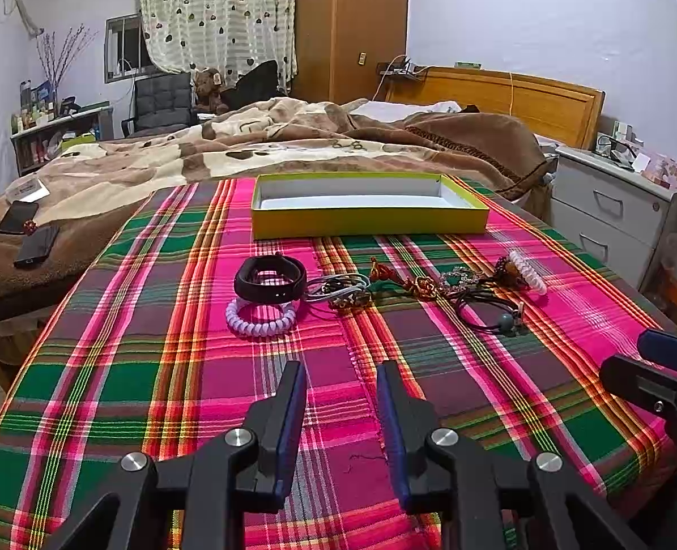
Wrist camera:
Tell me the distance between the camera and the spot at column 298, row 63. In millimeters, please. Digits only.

2374

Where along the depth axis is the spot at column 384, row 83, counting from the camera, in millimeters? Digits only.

2072

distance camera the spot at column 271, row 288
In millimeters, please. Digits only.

251

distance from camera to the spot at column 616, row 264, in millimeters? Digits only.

776

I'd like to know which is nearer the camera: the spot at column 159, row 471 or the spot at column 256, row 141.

spot at column 159, row 471

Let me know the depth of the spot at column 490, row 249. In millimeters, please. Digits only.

372

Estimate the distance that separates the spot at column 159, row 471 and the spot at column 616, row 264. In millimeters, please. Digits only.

1112

